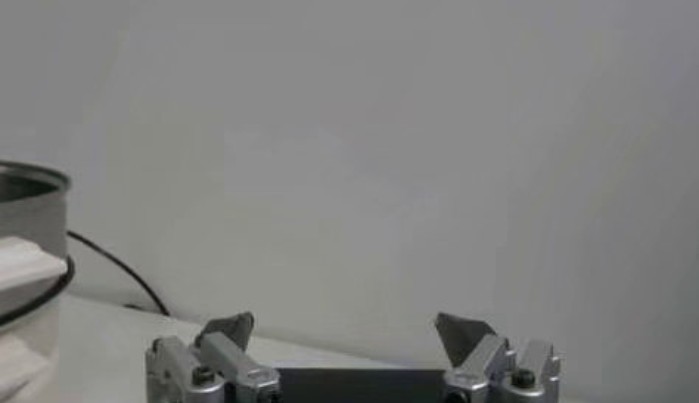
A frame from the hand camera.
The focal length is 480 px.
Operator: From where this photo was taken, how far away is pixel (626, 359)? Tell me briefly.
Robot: Looking through the camera, pixel (626, 359) is about 0.553m away.
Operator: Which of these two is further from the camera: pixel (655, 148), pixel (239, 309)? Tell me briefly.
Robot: Comparing pixel (239, 309) and pixel (655, 148), the more distant object is pixel (239, 309).
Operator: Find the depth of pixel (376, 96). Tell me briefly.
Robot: The estimated depth of pixel (376, 96) from the camera is 0.565m.
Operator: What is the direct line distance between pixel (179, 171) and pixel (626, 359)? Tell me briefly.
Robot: From pixel (179, 171) to pixel (626, 359) it is 0.584m.
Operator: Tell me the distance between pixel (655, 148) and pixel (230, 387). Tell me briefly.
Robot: Between pixel (655, 148) and pixel (230, 387), the distance is 0.520m.
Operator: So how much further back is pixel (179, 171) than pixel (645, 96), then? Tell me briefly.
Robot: How much farther pixel (179, 171) is than pixel (645, 96) from the camera: 0.122m.
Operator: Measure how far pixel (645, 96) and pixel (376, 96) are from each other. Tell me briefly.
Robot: Taking depth into account, pixel (645, 96) and pixel (376, 96) are 0.277m apart.
